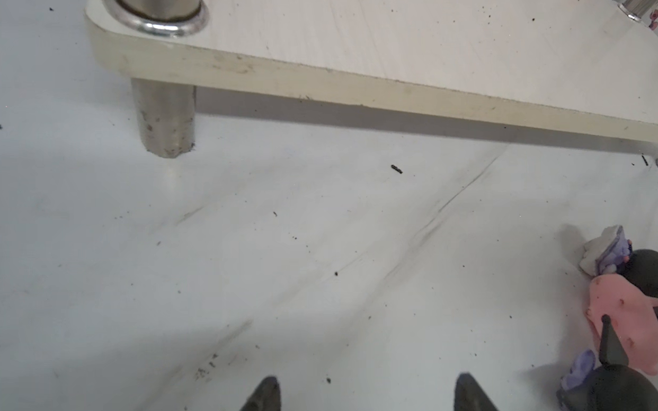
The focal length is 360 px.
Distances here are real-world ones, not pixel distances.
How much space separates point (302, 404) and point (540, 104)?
0.598ft

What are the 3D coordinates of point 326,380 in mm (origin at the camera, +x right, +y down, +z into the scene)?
(0, 65, 145)

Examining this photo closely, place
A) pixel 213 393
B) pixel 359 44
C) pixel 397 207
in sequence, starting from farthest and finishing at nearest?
pixel 397 207 > pixel 359 44 > pixel 213 393

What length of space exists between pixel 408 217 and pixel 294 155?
0.234 ft

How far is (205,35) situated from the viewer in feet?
0.424

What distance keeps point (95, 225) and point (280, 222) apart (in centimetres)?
7.2

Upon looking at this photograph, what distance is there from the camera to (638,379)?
0.151 m

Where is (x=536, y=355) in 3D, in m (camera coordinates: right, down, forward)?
(0.110, 0.074, 0.178)

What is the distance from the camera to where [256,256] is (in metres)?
0.164

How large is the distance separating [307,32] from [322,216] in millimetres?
81

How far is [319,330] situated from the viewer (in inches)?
6.08

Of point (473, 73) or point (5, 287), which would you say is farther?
point (473, 73)

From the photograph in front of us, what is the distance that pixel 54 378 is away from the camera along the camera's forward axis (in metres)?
0.125

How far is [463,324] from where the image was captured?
0.175m

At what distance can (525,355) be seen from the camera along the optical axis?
17.7cm

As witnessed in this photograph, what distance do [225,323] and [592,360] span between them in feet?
0.581

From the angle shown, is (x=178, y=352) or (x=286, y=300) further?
(x=286, y=300)

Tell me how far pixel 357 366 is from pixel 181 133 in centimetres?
12.2

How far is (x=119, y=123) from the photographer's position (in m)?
0.178

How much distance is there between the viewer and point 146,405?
12.7 cm

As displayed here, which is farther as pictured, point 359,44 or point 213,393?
point 359,44

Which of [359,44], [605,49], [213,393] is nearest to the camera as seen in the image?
[213,393]

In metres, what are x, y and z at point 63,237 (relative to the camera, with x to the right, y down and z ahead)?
(-0.098, 0.011, 0.146)
